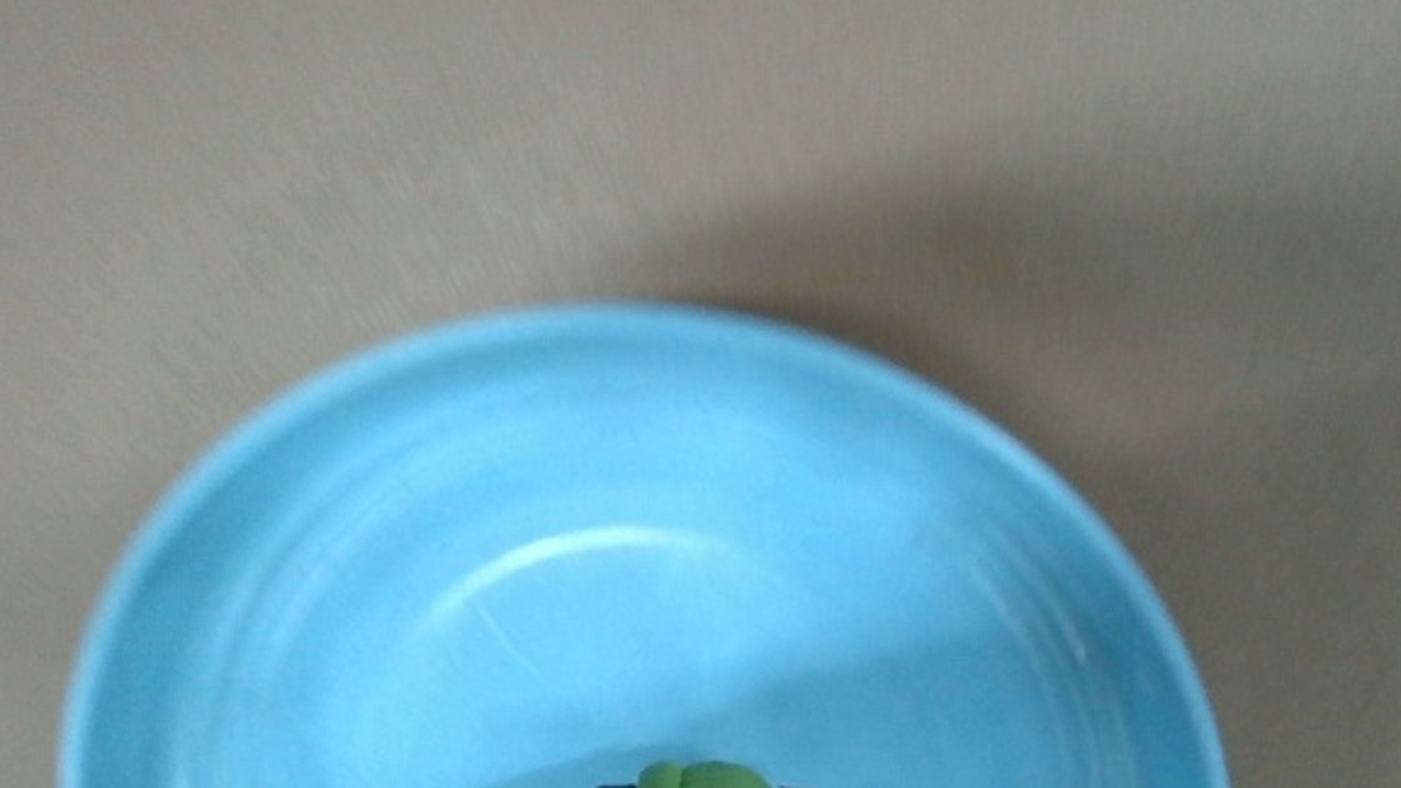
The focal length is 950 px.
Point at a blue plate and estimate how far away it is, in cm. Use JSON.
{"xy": [529, 558], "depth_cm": 17.0}
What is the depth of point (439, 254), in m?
0.162
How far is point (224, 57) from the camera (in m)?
0.155
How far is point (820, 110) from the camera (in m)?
0.153
